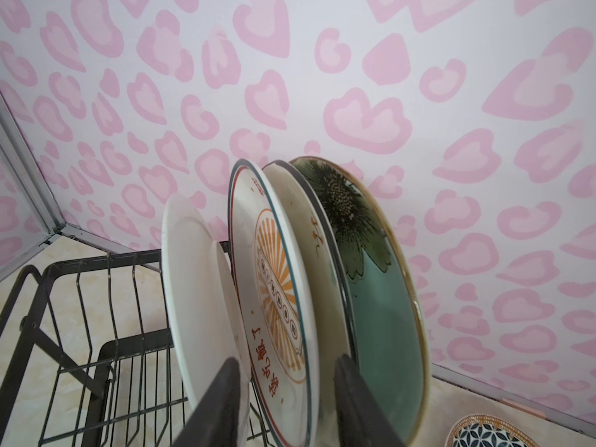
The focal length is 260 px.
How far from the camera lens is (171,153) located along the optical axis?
1.321ft

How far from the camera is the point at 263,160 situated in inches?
14.66

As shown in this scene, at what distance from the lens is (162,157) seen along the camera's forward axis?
411 mm

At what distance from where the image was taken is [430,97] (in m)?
0.28

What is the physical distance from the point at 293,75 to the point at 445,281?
1.159 feet

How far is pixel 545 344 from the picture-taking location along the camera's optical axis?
0.43m

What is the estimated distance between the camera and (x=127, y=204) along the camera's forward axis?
497mm

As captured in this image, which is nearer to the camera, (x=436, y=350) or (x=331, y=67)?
(x=331, y=67)

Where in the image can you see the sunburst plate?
[275, 270]

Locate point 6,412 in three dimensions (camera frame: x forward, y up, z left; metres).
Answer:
(0.172, -0.124, 0.205)

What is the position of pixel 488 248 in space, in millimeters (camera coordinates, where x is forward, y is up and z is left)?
(365, -31, -257)

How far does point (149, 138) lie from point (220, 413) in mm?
427

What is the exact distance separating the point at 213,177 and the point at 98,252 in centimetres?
34.4

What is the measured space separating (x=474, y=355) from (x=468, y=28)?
1.618ft

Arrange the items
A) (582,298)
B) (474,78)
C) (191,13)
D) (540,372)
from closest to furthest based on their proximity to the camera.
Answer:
(474,78) < (191,13) < (582,298) < (540,372)

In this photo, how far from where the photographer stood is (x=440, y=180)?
330 millimetres

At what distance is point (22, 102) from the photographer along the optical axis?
413 mm

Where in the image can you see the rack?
(31, 327)

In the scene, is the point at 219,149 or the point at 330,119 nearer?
the point at 330,119
